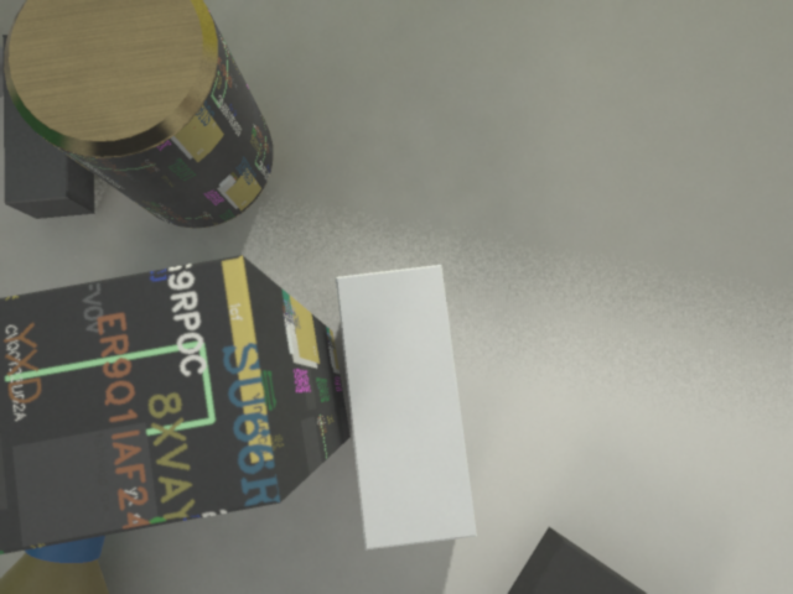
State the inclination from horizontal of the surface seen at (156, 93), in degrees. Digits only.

0

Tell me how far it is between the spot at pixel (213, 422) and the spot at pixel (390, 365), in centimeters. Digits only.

13.1

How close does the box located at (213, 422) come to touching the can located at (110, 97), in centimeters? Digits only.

6.0

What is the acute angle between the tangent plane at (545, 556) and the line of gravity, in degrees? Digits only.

1

